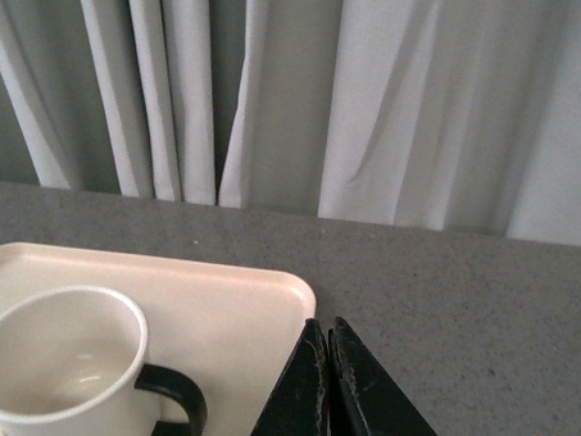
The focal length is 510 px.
What's the 3D distance the point at 280,51 to the point at 318,389?

40.3 cm.

Determine the distance from the point at 155,98 to the point at 552,228.

39.8 cm.

Need the farther of the point at 552,228 and the point at 318,389 from the camera.

The point at 552,228.

is the point at 473,340 closer than 50 cm to the camera
Answer yes or no.

Yes.

